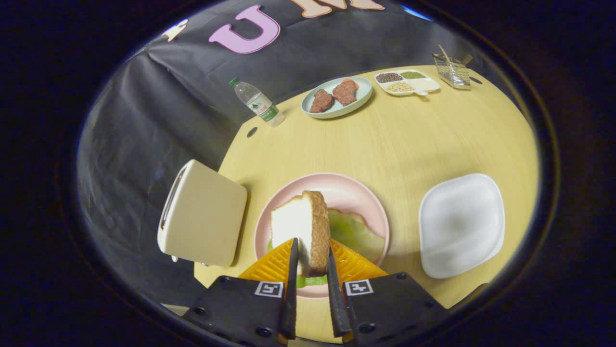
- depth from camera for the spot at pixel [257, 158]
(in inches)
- 17.1 inches
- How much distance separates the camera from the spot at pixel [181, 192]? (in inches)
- 8.0 inches
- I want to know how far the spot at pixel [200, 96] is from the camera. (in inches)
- 21.6 inches
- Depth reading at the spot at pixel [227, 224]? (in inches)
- 11.0 inches
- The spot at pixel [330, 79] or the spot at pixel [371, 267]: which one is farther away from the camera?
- the spot at pixel [330, 79]
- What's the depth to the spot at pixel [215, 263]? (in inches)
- 9.3 inches
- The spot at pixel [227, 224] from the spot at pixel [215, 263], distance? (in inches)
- 4.2 inches
